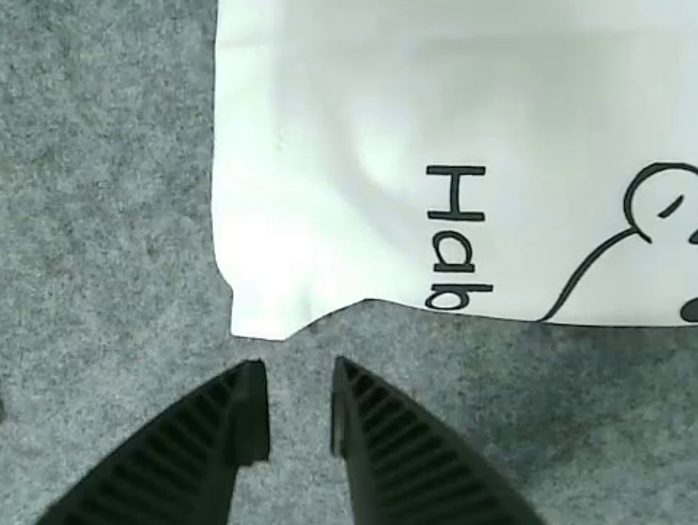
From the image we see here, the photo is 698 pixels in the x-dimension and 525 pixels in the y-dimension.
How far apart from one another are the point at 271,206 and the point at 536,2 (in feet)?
0.320

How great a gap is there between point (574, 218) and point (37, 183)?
172 millimetres

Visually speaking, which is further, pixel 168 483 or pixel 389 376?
pixel 389 376

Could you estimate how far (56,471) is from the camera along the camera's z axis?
23.9cm

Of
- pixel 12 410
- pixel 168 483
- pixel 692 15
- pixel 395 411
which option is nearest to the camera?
pixel 168 483

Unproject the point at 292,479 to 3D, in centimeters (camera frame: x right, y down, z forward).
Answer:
(-2.1, 8.0, 24.0)

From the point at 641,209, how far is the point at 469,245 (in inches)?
2.16

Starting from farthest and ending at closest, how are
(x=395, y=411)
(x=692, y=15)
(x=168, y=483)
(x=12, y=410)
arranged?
(x=12, y=410) > (x=692, y=15) > (x=395, y=411) > (x=168, y=483)

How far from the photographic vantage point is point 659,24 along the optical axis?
19.8 centimetres

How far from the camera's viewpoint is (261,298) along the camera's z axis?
0.219 m

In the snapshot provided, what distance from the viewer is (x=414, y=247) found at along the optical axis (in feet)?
0.704

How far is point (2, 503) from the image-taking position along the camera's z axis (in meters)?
0.243

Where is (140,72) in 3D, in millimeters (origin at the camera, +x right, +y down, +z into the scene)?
(-63, -57, 195)

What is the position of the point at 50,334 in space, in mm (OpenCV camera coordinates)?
(-103, 25, 221)

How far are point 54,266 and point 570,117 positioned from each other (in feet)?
0.560

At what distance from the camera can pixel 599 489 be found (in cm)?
25.1

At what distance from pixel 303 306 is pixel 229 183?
0.158 ft

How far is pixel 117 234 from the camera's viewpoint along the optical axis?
0.691 ft

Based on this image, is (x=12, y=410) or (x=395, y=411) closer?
(x=395, y=411)

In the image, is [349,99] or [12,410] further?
[12,410]

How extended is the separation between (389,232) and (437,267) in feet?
0.066

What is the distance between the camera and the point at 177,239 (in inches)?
8.36

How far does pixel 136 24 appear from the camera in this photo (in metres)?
0.191
